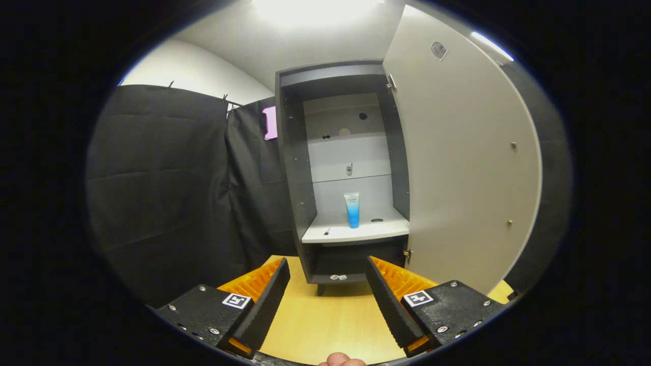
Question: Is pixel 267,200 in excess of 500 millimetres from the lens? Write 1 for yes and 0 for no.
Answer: 1

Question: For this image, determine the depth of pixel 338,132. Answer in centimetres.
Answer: 69.3 centimetres

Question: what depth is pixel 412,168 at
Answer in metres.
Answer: 0.406 metres

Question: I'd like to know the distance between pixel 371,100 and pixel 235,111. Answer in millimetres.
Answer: 1078 millimetres

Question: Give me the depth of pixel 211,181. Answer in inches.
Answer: 35.5 inches

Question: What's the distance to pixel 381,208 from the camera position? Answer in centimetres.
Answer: 70.7 centimetres

